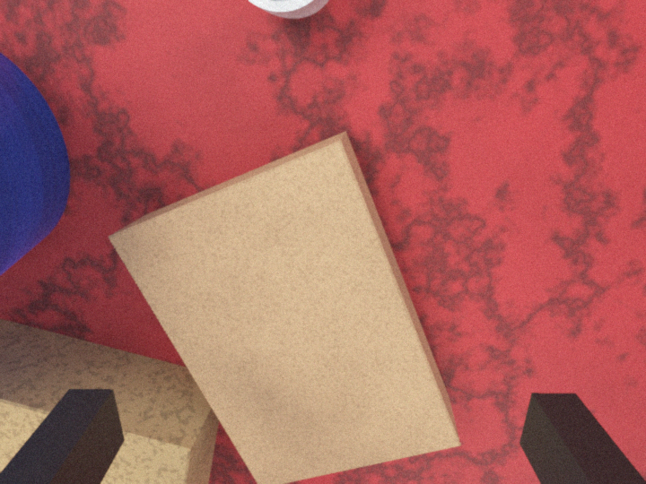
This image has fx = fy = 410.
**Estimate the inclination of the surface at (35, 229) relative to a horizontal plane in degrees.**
79 deg

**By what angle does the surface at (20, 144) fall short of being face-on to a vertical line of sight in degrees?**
79 deg

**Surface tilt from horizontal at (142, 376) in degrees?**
90 deg

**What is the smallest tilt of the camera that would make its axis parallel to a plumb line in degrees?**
22 deg

